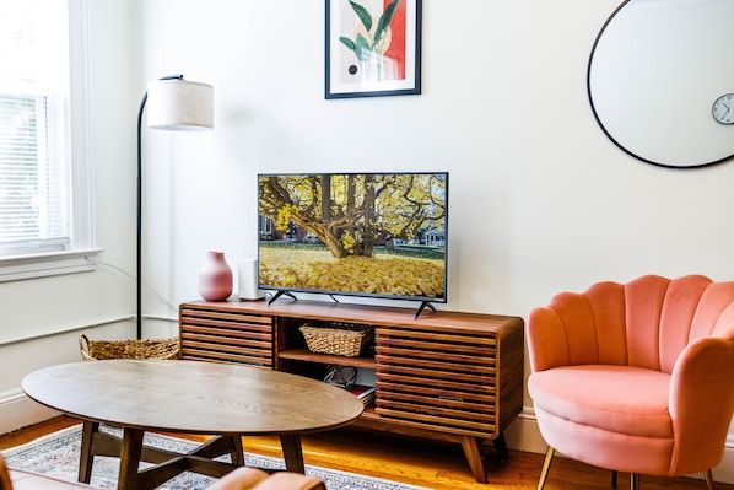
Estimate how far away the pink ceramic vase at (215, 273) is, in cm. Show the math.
Edge pixels: (215, 250), (215, 302)
True span ≈ 25.1 cm
Span in pixels = 302 - 250 = 52 px
Focal length ≈ 670 px
Distance = focal length × true span / span in pixels = 670 × 25.1 / 52 = 323.4 cm
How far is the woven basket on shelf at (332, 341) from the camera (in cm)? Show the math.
Edge pixels: (299, 330), (373, 337)
True span ≈ 33.6 cm
Span in pixels = √((373 - 299)² + (337 - 330)²) = 74 px
Distance = focal length × true span / span in pixels = 670 × 33.6 / 74 = 304.2 cm
